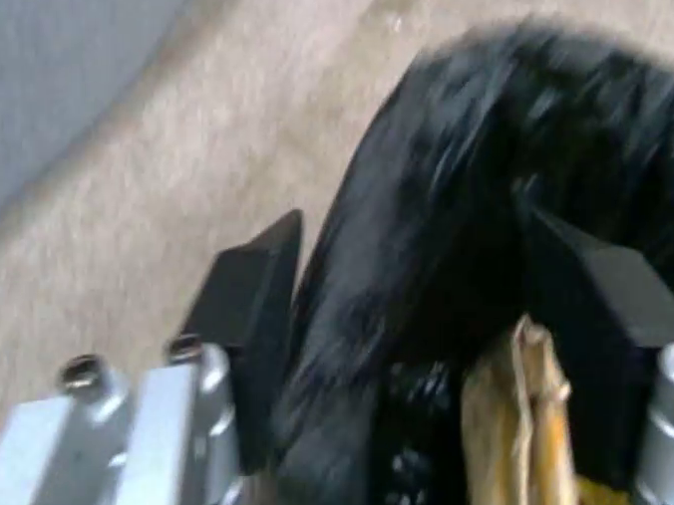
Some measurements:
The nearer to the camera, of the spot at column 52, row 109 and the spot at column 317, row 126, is the spot at column 52, row 109.
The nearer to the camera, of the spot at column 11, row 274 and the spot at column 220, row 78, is the spot at column 11, row 274.
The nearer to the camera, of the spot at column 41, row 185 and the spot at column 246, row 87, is the spot at column 41, row 185.
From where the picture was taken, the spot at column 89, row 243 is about 39.6 cm away.
